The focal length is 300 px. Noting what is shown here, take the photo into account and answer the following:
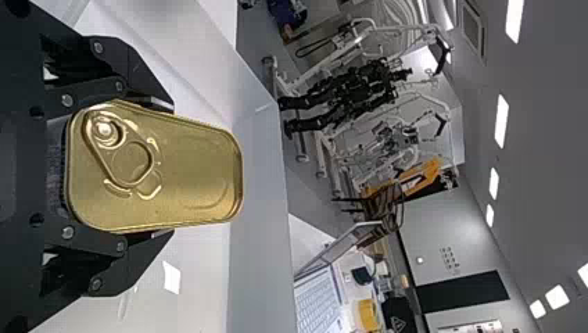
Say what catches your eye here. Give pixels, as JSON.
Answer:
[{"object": "can", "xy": [186, 174]}]

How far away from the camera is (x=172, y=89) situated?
0.344 meters
